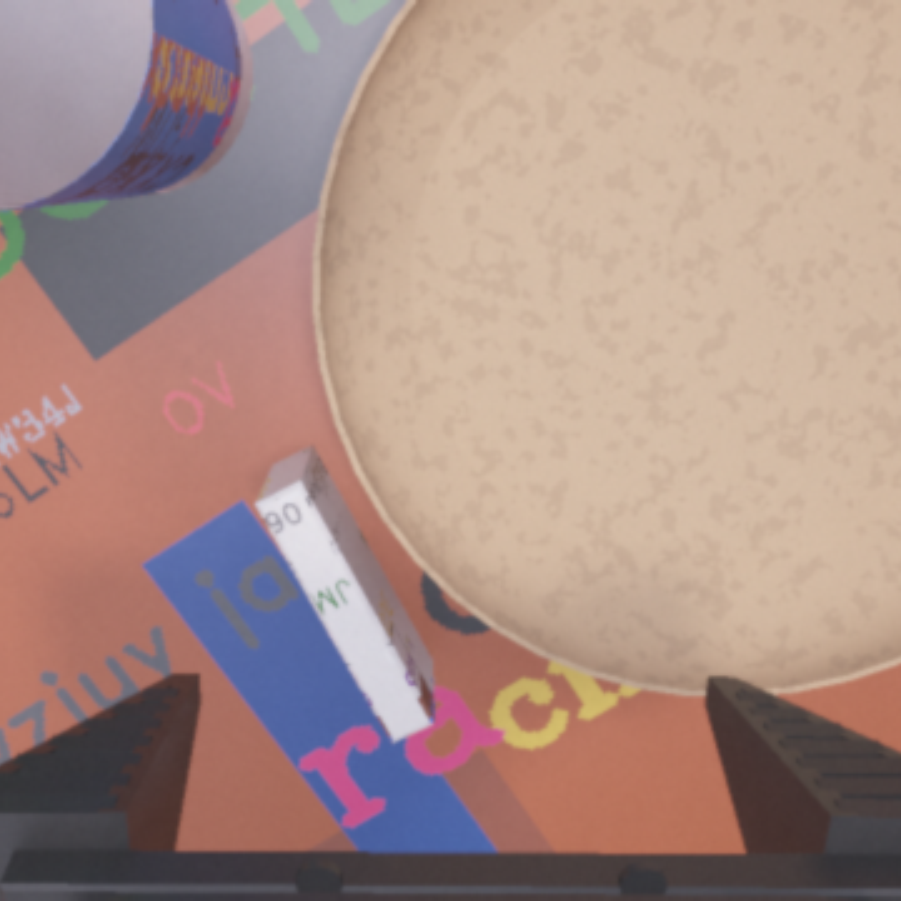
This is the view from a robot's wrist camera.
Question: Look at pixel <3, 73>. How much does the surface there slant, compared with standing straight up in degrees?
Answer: 18°

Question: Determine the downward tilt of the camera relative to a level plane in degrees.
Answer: 75°

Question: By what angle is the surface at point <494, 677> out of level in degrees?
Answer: 0°

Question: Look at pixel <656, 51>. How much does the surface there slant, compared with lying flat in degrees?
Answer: 0°

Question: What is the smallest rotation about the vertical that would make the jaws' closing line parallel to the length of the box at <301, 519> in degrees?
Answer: 62°

